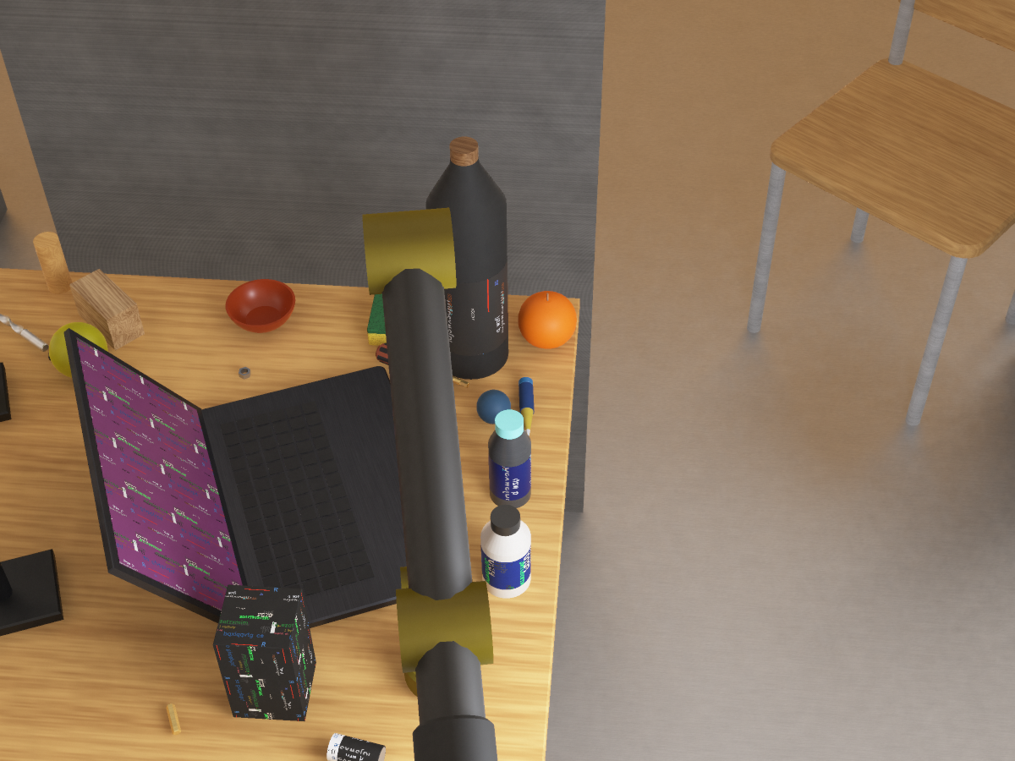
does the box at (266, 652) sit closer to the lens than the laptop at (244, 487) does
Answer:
yes
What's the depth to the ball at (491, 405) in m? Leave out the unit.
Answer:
1.64
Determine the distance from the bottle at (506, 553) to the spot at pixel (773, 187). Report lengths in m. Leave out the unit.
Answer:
1.46
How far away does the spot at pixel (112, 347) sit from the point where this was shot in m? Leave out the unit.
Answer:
1.76
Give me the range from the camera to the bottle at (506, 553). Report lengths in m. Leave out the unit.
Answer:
1.45
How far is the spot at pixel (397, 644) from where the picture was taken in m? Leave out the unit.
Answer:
1.47
